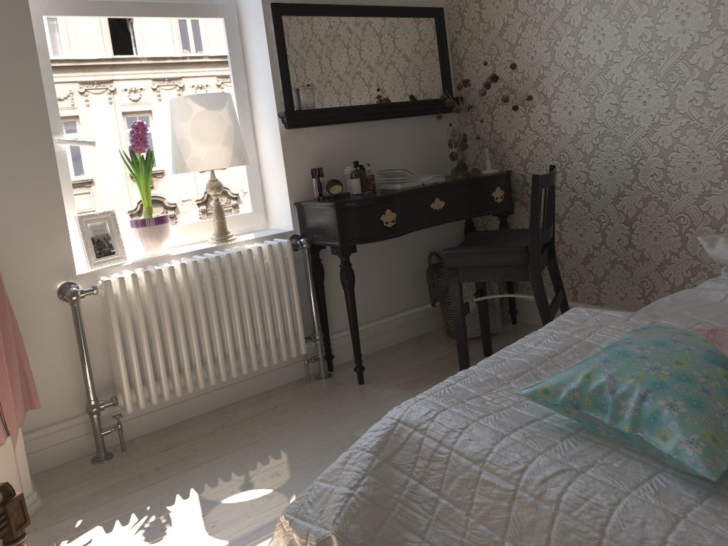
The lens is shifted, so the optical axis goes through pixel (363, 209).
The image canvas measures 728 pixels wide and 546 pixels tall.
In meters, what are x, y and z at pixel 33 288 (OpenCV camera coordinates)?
(-1.22, 0.29, 2.31)

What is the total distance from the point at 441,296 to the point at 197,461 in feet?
4.64

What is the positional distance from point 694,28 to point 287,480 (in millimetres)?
2218

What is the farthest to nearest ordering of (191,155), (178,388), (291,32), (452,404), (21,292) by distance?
(291,32) > (191,155) > (178,388) > (21,292) > (452,404)

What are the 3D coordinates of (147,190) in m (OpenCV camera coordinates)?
(-0.91, -0.08, 2.63)

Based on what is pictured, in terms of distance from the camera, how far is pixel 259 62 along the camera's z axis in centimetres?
294

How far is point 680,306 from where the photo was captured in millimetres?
1776

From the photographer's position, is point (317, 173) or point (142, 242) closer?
point (142, 242)

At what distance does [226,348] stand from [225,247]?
433 millimetres

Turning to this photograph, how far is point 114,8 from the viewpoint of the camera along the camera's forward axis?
106 inches

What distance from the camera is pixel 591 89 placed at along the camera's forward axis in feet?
9.22

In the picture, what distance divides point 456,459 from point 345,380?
177 cm

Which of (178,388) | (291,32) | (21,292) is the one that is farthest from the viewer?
(291,32)

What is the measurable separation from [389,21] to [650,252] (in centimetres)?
168

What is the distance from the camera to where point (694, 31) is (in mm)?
2408

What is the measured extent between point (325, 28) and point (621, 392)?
2392 millimetres

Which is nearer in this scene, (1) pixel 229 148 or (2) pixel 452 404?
(2) pixel 452 404

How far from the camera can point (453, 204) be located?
3002 mm

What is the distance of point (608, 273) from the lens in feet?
9.49

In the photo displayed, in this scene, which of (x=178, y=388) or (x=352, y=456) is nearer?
(x=352, y=456)

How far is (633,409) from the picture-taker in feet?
3.24

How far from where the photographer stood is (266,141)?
9.89 feet

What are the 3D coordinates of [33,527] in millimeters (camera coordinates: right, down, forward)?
(-1032, 989, 1955)
